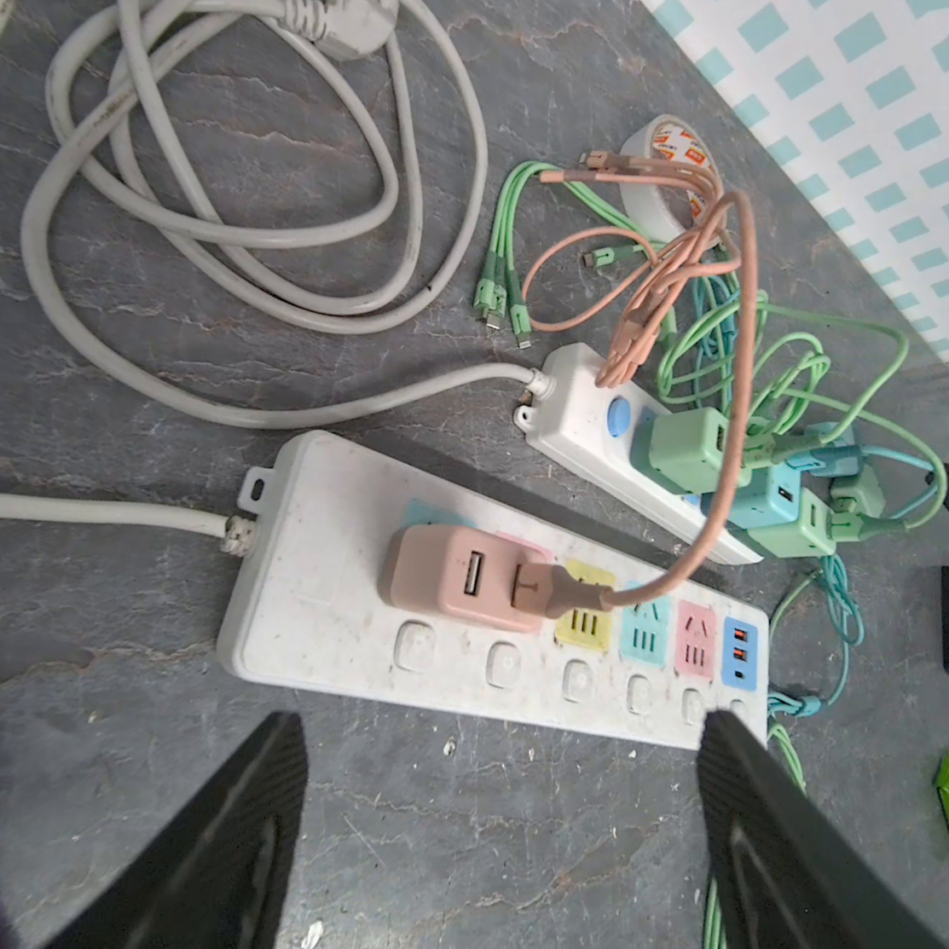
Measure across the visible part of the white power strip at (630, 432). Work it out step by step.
Real size ≈ 5.4 cm
Edges: (597, 484), (652, 399)
Size in the image = √((652 - 597)² + (484 - 399)²) = 101 px
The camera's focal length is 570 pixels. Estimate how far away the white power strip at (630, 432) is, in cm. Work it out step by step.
Distance from the camera = focal length · real size / size in the image = 570 · 5.4 / 101 = 30.5 cm
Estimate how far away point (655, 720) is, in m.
0.274
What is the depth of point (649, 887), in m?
0.293
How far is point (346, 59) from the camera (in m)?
0.260
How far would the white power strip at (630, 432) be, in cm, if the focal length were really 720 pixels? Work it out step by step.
Distance from the camera = focal length · real size / size in the image = 720 · 5.4 / 101 = 38.5 cm
